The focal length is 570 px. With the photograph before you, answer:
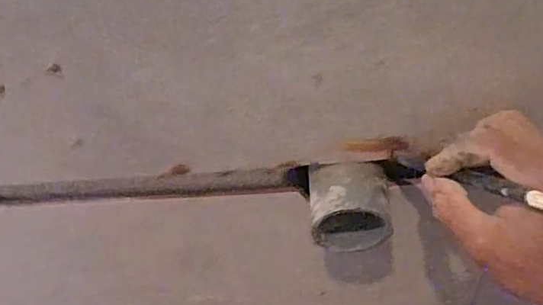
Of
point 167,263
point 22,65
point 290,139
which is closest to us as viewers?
point 22,65

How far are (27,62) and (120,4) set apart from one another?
0.236 feet

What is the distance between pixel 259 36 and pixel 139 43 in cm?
6.4

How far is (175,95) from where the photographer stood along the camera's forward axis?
0.34 m

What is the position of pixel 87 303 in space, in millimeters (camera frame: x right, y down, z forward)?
(-172, 142, 550)

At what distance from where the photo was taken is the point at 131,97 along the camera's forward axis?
34.2cm

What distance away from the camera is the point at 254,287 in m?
0.53

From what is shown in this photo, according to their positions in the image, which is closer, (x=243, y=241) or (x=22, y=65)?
(x=22, y=65)

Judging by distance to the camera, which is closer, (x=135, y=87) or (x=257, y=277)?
(x=135, y=87)

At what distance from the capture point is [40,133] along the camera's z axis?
1.218 ft

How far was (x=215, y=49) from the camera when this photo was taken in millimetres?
313

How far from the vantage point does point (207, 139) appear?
37.5 centimetres

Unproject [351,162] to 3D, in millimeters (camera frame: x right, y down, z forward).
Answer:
(56, 7, 393)

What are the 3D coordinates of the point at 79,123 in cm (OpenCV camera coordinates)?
(-11.8, -1.8, 36.2)

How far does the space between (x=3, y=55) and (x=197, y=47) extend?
0.350ft

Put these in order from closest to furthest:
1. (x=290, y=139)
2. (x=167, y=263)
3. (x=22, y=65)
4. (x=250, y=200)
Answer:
(x=22, y=65)
(x=290, y=139)
(x=250, y=200)
(x=167, y=263)

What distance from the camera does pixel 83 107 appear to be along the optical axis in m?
0.35

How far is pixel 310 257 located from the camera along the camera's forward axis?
0.49 meters

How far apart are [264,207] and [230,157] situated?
6.9 centimetres

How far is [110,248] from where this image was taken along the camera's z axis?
48.4 cm

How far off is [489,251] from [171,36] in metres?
0.22

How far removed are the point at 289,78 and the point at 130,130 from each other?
0.353ft

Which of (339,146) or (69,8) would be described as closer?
(69,8)
